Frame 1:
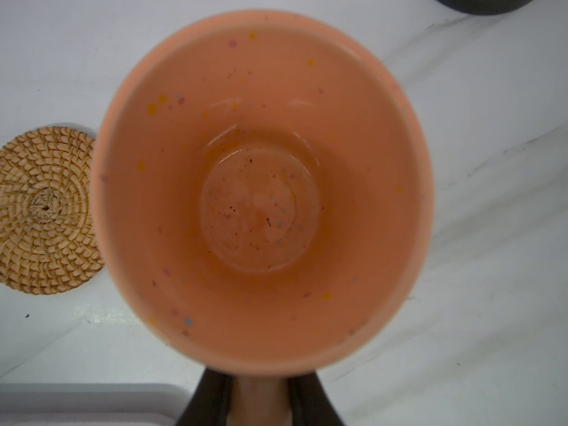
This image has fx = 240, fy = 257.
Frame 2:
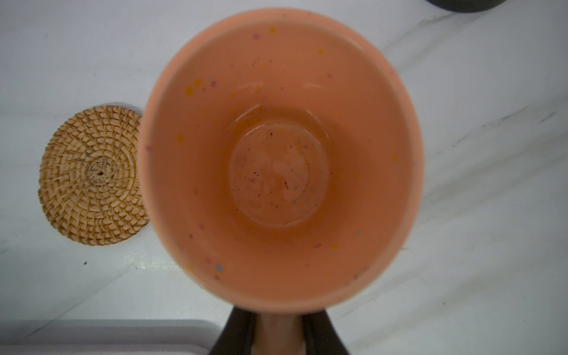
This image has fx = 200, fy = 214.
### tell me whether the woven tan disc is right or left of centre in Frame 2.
Left.

